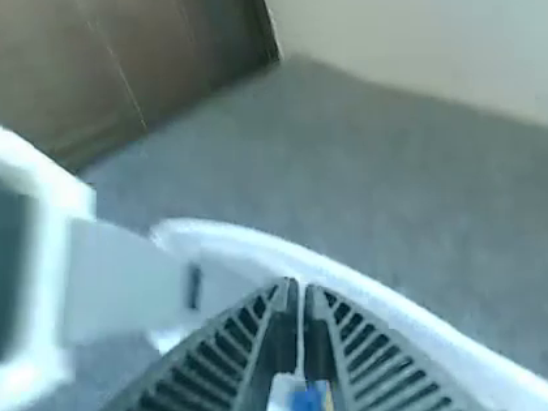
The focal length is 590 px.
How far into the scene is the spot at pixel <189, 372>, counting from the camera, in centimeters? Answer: 10.1 cm
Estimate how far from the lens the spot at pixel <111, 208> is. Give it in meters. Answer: 0.564 m
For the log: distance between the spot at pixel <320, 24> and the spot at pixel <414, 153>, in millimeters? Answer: 266 mm
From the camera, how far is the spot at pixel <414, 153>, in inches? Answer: 19.8 in
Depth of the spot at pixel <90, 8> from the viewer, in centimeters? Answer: 65.1 cm
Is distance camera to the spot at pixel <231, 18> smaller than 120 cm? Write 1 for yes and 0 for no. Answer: 1
